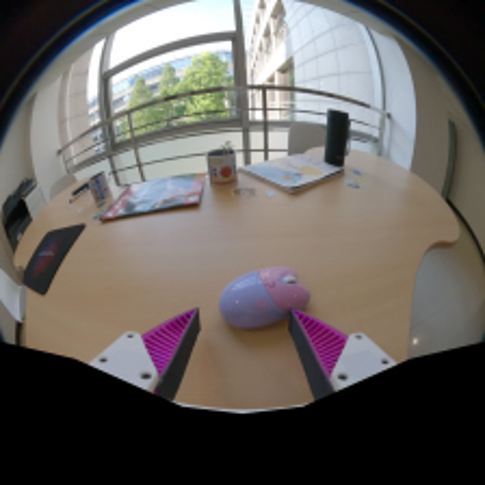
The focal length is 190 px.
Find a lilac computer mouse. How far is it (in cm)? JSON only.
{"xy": [260, 299], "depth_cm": 18.1}
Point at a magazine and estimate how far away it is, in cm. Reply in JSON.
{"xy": [152, 198], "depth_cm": 43.6}
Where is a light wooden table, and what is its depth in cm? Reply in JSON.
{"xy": [239, 239], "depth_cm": 30.8}
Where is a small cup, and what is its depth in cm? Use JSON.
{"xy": [221, 163], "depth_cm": 41.5}
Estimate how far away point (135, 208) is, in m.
0.400
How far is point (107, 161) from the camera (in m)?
1.637
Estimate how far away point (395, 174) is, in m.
0.608
